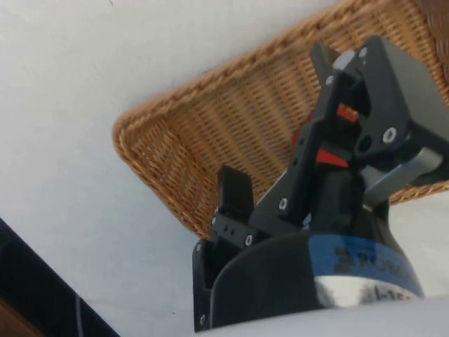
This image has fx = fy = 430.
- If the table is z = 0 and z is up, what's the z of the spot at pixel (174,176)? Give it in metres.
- 0.044m.
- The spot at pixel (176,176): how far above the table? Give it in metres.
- 0.043m.
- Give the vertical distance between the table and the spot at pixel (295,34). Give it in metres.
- 0.061m.
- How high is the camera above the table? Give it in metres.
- 0.359m.
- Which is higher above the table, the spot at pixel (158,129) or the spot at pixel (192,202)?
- The spot at pixel (192,202).
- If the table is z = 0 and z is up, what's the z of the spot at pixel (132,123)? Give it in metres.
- 0.066m.
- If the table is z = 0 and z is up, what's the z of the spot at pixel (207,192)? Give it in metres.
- 0.026m.
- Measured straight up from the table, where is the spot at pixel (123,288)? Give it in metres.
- 0.000m.
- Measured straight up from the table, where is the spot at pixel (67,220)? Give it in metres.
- 0.000m.
